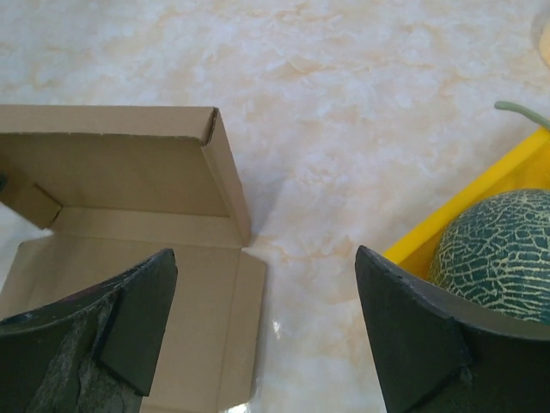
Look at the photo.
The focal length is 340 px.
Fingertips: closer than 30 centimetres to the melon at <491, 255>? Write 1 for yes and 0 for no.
1
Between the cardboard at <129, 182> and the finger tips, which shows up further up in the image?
the cardboard at <129, 182>
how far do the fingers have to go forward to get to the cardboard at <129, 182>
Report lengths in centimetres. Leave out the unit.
11.7
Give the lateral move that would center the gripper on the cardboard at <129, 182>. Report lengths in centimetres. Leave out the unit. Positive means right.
-11.8
